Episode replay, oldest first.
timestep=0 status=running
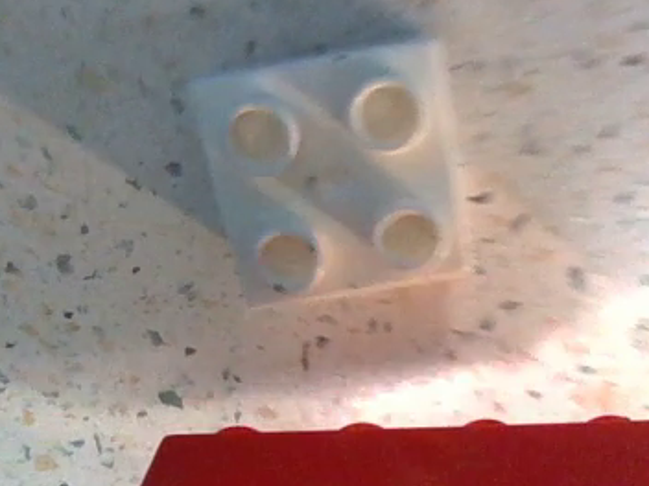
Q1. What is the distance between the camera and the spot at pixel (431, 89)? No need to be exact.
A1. 0.09 meters

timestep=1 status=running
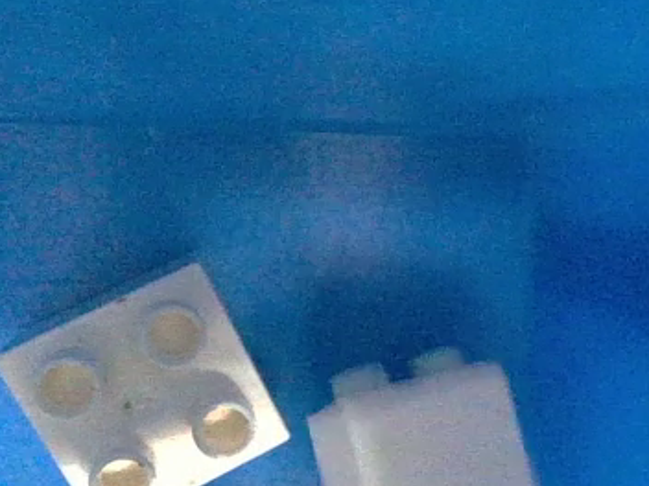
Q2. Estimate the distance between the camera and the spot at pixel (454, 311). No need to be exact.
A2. 0.13 meters

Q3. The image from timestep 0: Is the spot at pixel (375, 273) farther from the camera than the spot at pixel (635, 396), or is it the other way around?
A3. the spot at pixel (635, 396)

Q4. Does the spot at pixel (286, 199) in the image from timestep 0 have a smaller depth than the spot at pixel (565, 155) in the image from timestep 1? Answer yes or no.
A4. yes

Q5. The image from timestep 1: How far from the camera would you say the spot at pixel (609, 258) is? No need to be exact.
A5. 0.11 meters

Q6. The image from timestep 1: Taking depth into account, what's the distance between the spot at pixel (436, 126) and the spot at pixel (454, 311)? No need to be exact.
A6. 0.04 meters

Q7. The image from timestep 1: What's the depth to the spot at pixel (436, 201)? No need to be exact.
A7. 0.13 meters

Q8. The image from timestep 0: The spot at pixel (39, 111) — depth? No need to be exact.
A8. 0.11 meters

